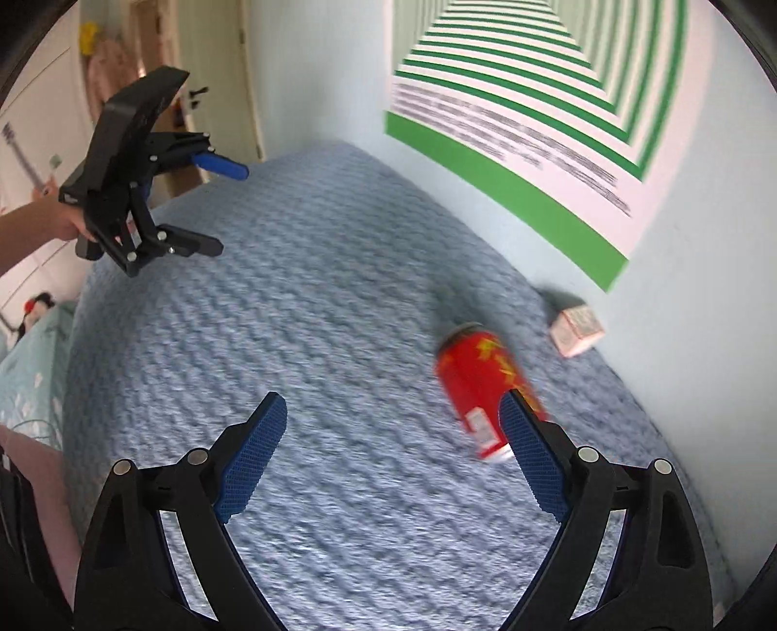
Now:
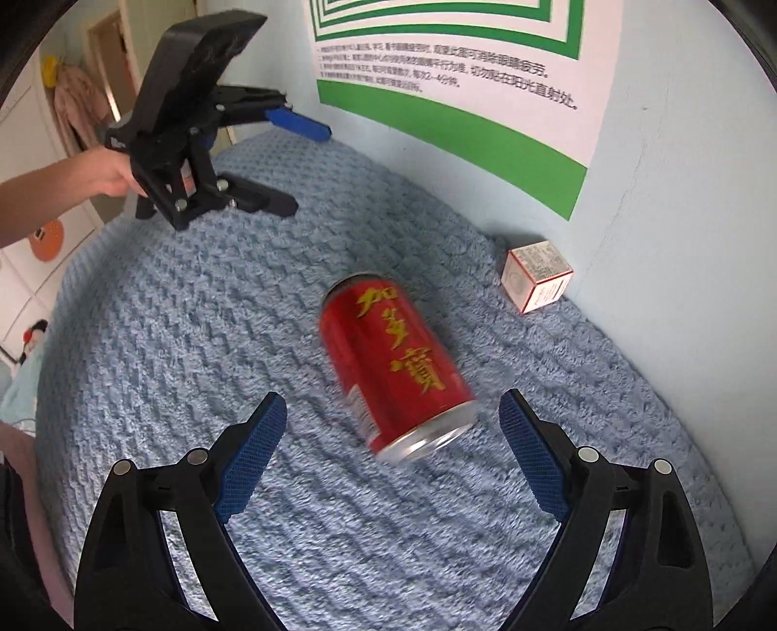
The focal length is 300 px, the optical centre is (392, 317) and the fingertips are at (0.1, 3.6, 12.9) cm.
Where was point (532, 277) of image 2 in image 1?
[578, 333]
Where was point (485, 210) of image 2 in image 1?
[538, 270]
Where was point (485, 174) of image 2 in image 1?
[546, 243]
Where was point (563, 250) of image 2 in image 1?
[599, 314]
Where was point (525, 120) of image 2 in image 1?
[589, 213]
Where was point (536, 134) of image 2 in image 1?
[595, 226]
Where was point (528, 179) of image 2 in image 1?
[581, 257]
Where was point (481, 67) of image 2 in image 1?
[564, 160]
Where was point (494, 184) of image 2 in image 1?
[550, 252]
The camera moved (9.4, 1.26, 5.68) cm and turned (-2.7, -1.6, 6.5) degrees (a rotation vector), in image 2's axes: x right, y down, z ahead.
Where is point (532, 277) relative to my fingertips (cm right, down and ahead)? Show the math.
Match in image 1: (578, 333)
Lens distortion: too large to triangulate
Depth: about 20.3 cm
Right of the camera: about 10.4 cm
Down from the camera: about -2.9 cm
From the fingertips = (right, down, depth) - fingertips = (10.4, -2.9, 20.3) - (0.1, 3.6, 12.9) = (10.3, -6.5, 7.4) cm
If I closed now, would that point be between the fingertips? no
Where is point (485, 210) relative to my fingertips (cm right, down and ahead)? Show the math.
Match in image 1: (538, 270)
Lens distortion: too large to triangulate
Depth: about 28.0 cm
Right of the camera: about 9.4 cm
Down from the camera: about -10.8 cm
From the fingertips = (right, down, depth) - fingertips = (9.4, -10.8, 28.0) - (0.1, 3.6, 12.9) = (9.3, -14.4, 15.1) cm
If I closed now, would that point be between the fingertips? no
